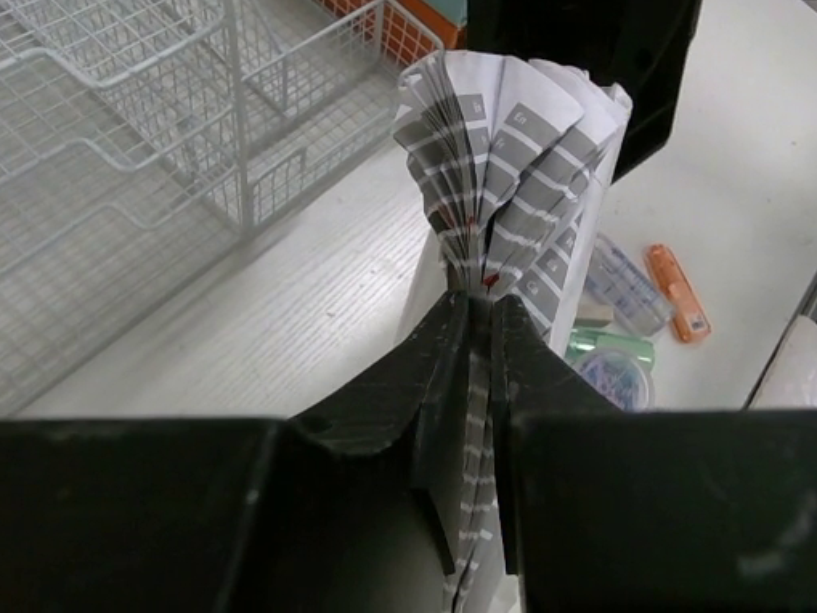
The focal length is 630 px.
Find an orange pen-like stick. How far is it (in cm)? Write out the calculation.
Pixel: (689, 323)
Endpoints: (651, 246), (698, 340)
Size in the image = √((698 - 651)² + (340 - 246)²) = 105 px
Actual size ≈ 8.6 cm
Distance from the camera = focal length × actual size / size in the image = 630 × 8.6 / 105 = 51.6 cm
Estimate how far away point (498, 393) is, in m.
0.087
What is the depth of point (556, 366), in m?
0.096
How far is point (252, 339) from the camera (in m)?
0.408
